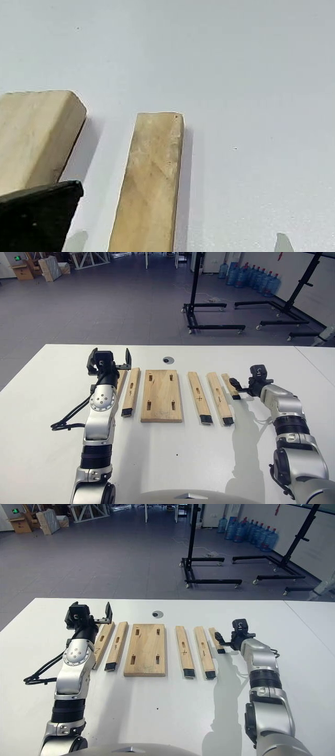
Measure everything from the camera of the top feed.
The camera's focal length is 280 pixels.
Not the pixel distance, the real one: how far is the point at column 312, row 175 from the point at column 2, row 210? Close to 134 mm.
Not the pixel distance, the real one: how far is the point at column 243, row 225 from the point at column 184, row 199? Close to 32 mm.
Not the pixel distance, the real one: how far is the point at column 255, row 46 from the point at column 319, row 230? Close to 145 mm.
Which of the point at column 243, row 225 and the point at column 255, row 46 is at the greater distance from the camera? It would be the point at column 255, row 46.
